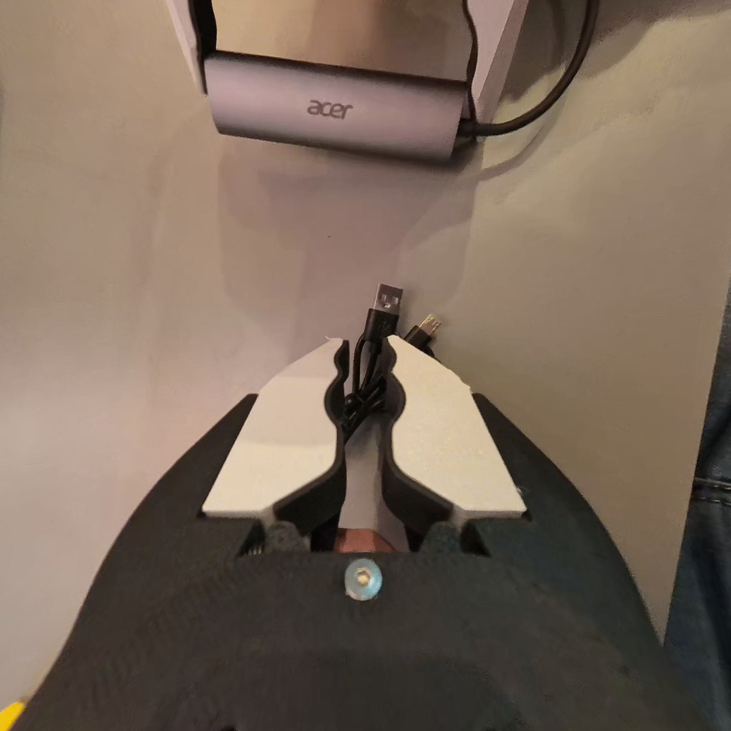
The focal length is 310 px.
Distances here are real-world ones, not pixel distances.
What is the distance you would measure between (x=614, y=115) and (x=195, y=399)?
9.75 inches

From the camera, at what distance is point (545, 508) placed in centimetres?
6.3

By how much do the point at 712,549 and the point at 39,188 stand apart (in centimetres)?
43.1

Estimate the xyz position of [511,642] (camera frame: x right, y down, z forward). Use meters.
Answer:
(0.020, 0.038, 0.042)

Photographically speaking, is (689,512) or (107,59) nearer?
(689,512)

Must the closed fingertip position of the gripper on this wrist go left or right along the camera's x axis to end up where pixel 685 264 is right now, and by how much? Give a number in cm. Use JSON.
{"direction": "right", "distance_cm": 13.7}

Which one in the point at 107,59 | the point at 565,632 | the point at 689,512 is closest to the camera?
the point at 565,632

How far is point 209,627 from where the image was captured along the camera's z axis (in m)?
0.04

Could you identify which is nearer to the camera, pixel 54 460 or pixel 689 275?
pixel 689 275

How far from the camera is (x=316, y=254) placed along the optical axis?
162mm

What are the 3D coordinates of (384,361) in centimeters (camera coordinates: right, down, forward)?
(0.8, -0.1, 12.4)

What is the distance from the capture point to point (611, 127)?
0.448 ft

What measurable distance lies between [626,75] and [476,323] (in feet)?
0.41

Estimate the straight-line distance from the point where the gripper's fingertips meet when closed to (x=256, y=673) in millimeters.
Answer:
115

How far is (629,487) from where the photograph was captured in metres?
0.14

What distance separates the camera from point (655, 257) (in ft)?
0.44

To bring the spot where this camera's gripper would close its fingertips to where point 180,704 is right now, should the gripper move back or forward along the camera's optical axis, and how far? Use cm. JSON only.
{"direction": "back", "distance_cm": 10.5}

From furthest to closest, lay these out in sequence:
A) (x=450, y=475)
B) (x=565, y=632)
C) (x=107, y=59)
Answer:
(x=107, y=59) > (x=450, y=475) > (x=565, y=632)

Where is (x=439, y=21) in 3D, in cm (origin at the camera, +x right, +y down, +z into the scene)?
(3.6, -16.8, 15.0)

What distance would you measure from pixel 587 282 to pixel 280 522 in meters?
0.16

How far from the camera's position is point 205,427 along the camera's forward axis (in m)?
0.17

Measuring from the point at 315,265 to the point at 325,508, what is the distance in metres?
0.13

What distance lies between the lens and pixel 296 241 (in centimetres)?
16.4

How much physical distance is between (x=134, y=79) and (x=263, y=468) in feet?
0.81

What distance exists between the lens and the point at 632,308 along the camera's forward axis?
135mm

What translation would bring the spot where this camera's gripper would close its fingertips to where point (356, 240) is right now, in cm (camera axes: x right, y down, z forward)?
(-0.5, -5.4, 1.5)
